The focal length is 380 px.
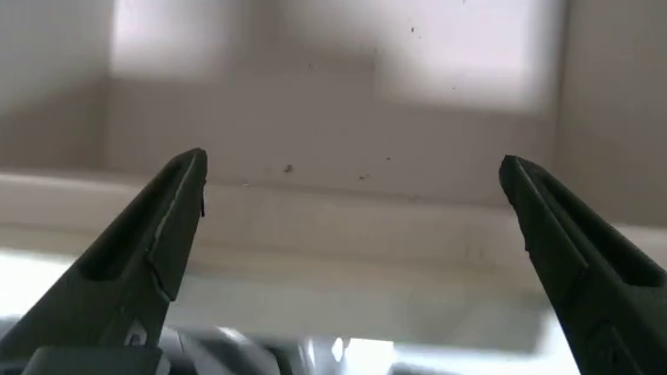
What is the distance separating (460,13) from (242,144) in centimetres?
17.2

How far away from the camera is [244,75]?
255 millimetres

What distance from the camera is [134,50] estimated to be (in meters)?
0.255

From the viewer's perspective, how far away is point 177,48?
25.4cm

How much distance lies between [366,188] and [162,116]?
0.148 meters

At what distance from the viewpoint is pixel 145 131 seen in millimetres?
260

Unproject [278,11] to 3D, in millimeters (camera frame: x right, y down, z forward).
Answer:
(-37, -118, 252)

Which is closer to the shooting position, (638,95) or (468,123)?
(638,95)

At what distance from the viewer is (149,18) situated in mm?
252

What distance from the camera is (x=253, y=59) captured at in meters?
0.254

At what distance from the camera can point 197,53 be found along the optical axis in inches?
10.00

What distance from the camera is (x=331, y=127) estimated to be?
259mm

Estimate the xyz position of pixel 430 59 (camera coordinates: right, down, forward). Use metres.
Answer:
(0.066, -0.086, 0.256)

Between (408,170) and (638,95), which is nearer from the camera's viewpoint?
(638,95)

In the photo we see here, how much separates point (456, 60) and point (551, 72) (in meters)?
0.064

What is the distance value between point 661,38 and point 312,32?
7.44 inches

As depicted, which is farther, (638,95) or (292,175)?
(292,175)

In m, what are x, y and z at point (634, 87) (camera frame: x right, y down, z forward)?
(0.155, -0.052, 0.196)

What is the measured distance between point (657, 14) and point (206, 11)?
0.836ft

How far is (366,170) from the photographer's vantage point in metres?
0.263

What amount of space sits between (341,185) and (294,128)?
5.0 centimetres
